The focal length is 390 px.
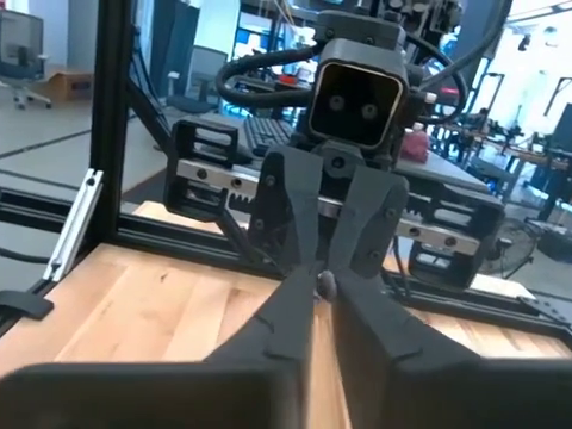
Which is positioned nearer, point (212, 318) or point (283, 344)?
point (283, 344)

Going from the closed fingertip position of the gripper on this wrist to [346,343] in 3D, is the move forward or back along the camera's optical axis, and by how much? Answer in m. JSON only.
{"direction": "back", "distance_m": 0.021}

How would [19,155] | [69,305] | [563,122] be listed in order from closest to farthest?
[69,305] → [19,155] → [563,122]

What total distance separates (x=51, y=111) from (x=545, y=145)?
5503 mm

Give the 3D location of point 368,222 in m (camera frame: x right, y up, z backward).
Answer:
(0.039, -0.004, -0.185)

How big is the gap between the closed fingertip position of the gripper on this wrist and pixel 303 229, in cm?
5.2

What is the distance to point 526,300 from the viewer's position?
2.158 ft

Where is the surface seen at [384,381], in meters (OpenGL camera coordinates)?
(0.017, -0.029, -0.066)

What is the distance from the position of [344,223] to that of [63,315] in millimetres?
364

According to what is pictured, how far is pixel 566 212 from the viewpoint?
13.089 ft

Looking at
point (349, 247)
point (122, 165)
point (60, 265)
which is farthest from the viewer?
point (122, 165)

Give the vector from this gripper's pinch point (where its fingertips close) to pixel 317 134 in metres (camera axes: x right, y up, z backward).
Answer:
(0.007, 0.065, -0.112)

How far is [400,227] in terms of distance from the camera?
0.209m

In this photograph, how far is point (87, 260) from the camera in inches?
19.75

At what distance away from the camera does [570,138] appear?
4079mm

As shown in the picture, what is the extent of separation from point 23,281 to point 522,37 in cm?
535.2

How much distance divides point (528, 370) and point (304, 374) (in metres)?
0.033

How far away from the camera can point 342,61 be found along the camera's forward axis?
0.648 feet

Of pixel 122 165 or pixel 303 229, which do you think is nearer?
pixel 303 229

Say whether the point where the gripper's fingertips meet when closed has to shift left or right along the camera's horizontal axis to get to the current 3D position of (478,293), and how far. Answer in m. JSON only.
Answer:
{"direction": "right", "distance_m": 0.310}

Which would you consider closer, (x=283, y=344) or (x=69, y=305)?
(x=283, y=344)

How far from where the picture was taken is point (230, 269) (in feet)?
1.841

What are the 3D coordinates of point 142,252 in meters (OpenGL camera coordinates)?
(-0.205, -0.053, -0.551)

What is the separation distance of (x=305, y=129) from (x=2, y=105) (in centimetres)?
492.2

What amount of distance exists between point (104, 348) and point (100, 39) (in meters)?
0.345

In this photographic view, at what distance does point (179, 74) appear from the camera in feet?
14.975

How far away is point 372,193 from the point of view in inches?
7.14
